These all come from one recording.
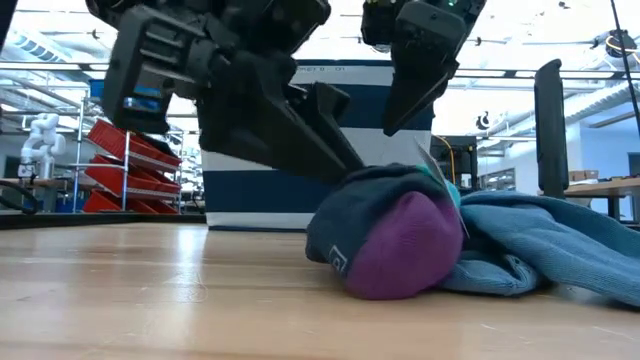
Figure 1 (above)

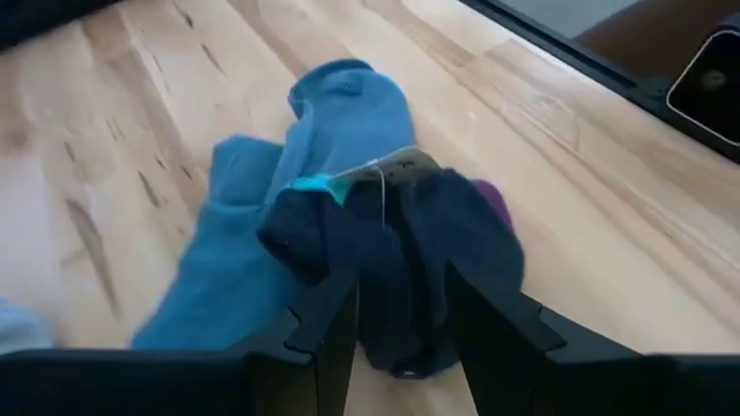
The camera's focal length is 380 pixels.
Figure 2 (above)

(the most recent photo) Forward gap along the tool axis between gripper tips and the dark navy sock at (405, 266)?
About 1 cm along the axis.
